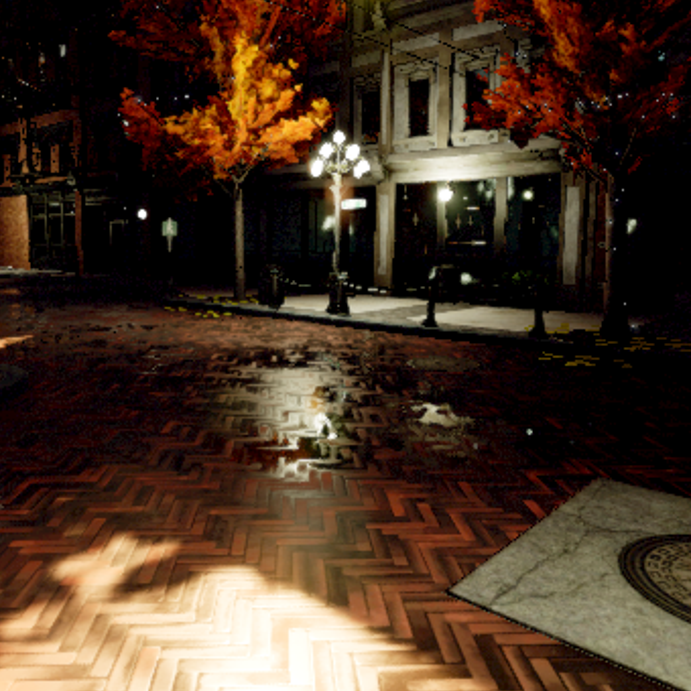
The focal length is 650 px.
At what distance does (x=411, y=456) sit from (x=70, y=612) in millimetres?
2829

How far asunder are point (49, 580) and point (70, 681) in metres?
0.84

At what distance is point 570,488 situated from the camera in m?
4.54

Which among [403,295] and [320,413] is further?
[403,295]

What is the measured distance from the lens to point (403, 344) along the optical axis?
34.7ft

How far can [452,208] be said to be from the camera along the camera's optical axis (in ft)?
52.2

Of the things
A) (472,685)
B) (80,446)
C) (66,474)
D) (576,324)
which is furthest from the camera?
(576,324)

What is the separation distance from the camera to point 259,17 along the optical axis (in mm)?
14027

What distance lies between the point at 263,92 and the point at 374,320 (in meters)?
5.54

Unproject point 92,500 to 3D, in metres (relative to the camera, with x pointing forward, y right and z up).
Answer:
(4.18, -1.63, -0.99)

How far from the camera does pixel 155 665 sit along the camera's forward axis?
2.61 metres

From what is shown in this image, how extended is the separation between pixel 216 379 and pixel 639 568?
17.7ft

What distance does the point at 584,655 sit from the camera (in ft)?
9.03

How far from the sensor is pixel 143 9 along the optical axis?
13.8 meters

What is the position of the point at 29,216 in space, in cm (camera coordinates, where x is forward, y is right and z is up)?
(2959, -1478, 609)

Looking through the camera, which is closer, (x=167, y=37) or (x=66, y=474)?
(x=66, y=474)

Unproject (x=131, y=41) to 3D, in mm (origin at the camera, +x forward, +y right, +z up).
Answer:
(15615, -5344, 7575)

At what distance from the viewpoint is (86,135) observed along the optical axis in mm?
26024

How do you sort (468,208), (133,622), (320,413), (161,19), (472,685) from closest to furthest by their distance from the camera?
(472,685) → (133,622) → (320,413) → (468,208) → (161,19)

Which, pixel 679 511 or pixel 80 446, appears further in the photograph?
pixel 80 446

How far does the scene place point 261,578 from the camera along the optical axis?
10.8 ft

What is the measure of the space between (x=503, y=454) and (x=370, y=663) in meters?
2.84

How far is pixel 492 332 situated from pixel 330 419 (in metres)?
5.63
